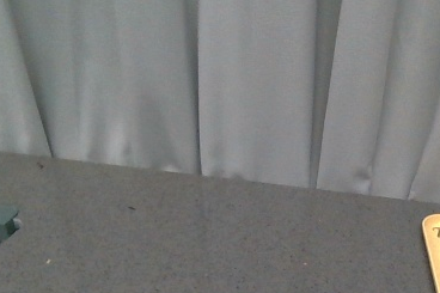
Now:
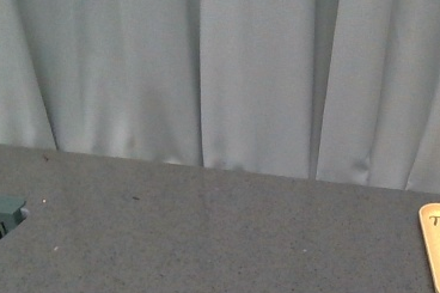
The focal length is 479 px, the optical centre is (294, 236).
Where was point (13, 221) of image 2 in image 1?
[6, 232]
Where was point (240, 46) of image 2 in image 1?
[240, 52]
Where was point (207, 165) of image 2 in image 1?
[205, 173]
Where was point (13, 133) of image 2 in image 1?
[7, 139]
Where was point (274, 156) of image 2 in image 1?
[274, 164]
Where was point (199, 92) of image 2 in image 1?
[197, 99]
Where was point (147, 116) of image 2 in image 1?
[144, 123]
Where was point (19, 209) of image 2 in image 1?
[12, 220]
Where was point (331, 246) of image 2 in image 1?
[332, 259]
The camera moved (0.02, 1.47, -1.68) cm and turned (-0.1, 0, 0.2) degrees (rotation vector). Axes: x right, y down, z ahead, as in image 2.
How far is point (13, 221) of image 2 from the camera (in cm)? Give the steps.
Same point in image 1: (6, 232)
Lens distortion: small
With the camera's turn undone = (6, 232) rotated by (0.1, 0, -0.2) degrees = (6, 232)
Shift in y = 232 − 221 = 11 px
Pixels from centre = 232 − 236 = -4 px
Depth = (focal length × move down − pixels from centre × move ahead) / shift = (479 × 1.47 − (-4) × (-1.68)) / 11 = (704.13 − 6.72) / 11 = 697.41 / 11 = 63.4 cm
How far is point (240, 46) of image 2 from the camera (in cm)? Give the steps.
Same point in image 1: (240, 52)
Lens distortion: small
With the camera's turn undone = (240, 52) rotated by (0.1, 0, -0.2) degrees = (239, 51)
Shift in y = 51 − 46 = 5 px, too small to triangulate
Depth ≈ 66.2 cm
